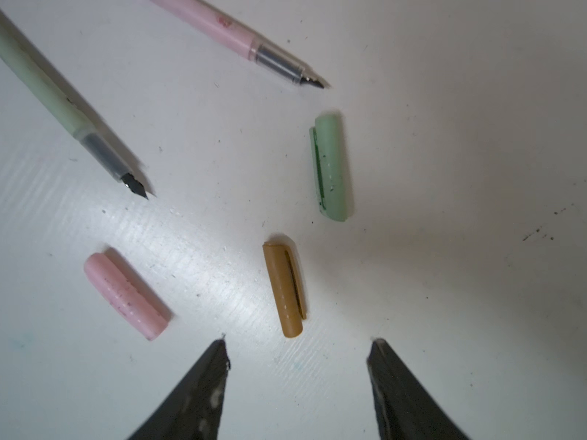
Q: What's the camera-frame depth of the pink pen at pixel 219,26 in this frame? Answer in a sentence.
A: The scene depth at the pink pen at pixel 219,26 is 0.131 m.
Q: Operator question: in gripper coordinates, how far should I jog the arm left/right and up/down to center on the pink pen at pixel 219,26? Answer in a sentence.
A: Aligning the claw with the pink pen at pixel 219,26 in the end effector's frame takes 0.040 m to the left and 0.112 m up.
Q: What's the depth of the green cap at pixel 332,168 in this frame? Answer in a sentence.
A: The scene depth at the green cap at pixel 332,168 is 0.141 m.
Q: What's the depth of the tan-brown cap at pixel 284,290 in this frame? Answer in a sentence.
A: The scene depth at the tan-brown cap at pixel 284,290 is 0.150 m.
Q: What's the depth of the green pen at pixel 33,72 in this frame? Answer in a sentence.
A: The scene depth at the green pen at pixel 33,72 is 0.127 m.
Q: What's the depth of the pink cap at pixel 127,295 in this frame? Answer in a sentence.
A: The scene depth at the pink cap at pixel 127,295 is 0.143 m.
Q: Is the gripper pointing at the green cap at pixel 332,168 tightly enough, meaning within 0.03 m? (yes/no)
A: No
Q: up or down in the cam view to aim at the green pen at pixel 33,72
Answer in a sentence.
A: For the fingers to point right at the green pen at pixel 33,72, the wrist-cam view says move up.
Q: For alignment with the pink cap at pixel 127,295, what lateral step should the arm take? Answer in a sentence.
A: The TCP must translate sideways to align with the pink cap at pixel 127,295, by 0.098 m to the left.
